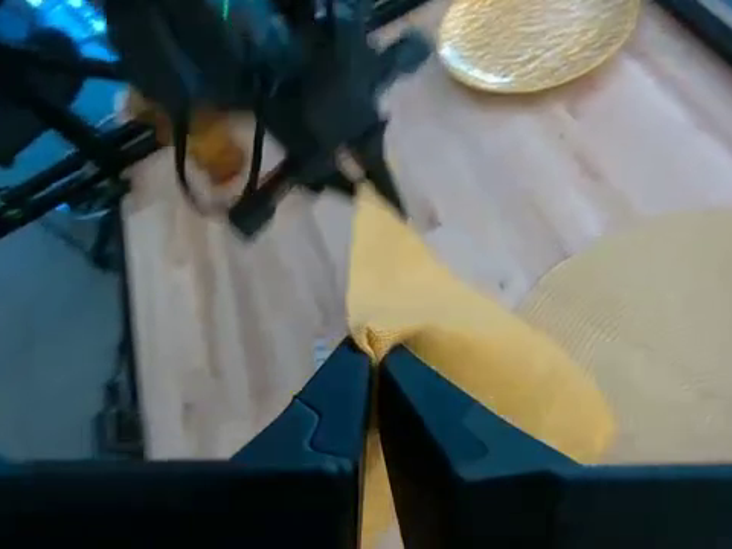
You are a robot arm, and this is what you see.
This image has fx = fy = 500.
Estimate how far from the lens point (211, 339) is. No need to be exact.
578 millimetres
Which one's further back, point (592, 113) or point (77, 482)?
point (592, 113)
Depth reading at point (542, 186)? No need to be exact.
532 millimetres
